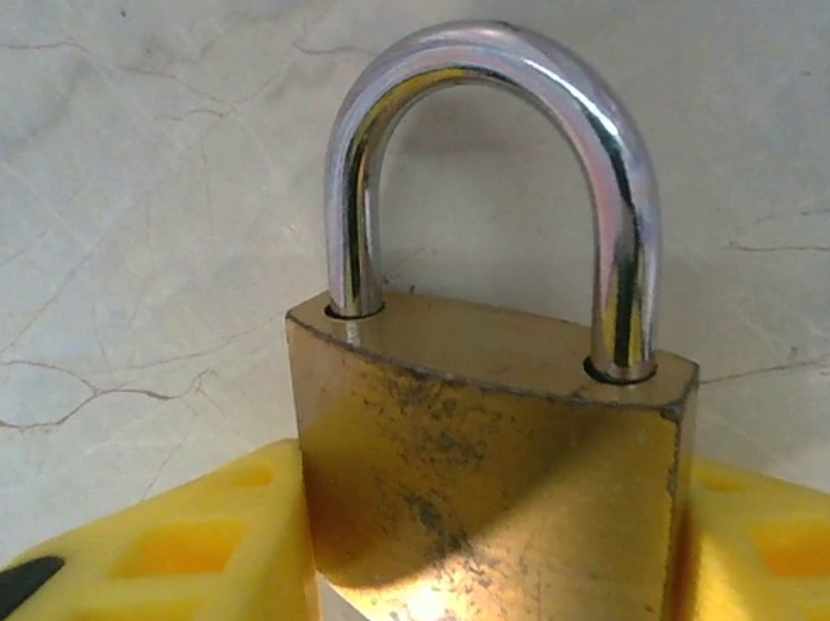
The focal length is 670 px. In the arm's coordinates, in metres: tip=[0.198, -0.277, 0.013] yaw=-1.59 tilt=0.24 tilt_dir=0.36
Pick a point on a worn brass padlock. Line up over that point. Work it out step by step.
Worn brass padlock: at (479, 453)
Spot straight below the gripper: (491, 486)
Offset right in the picture ≈ 0.001 m
Offset up in the picture ≈ 0.018 m
Picture right, in the arm's axes = (cos(yaw), sin(yaw)) = (cos(-1.59), sin(-1.59)) = (-0.019, -1.000)
Picture up, in the arm's axes = (-sin(yaw), cos(yaw)) = (1.000, -0.019)
Move = offset right * picture right + offset up * picture up = 0.001 * (-0.019, -1.000) + 0.018 * (1.000, -0.019) = (0.018, -0.001) m
Target = tip + move = (0.198, -0.277) + (0.018, -0.001) = (0.216, -0.278) m
Length of the move = sqrt(0.018^2 + (-0.001)^2) = 0.018 m
Lined up before the move (within 0.02 m)? 0.018 < 0.02, so yes
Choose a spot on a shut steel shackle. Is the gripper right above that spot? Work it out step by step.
Shut steel shackle: at (496, 80)
Spot straight below the gripper: (491, 486)
Offset right in the picture ≈ 0.002 m
Offset up in the picture ≈ 0.056 m
Picture right, in the arm's axes = (cos(yaw), sin(yaw)) = (cos(-1.59), sin(-1.59)) = (-0.019, -1.000)
Picture up, in the arm's axes = (-sin(yaw), cos(yaw)) = (1.000, -0.019)
Move = offset right * picture right + offset up * picture up = 0.002 * (-0.019, -1.000) + 0.056 * (1.000, -0.019) = (0.056, -0.003) m
Target = tip + move = (0.198, -0.277) + (0.056, -0.003) = (0.254, -0.280) m
Length of the move = sqrt(0.056^2 + (-0.003)^2) = 0.056 m
Lined up (within 0.02 m)? 0.056 >= 0.02, so no
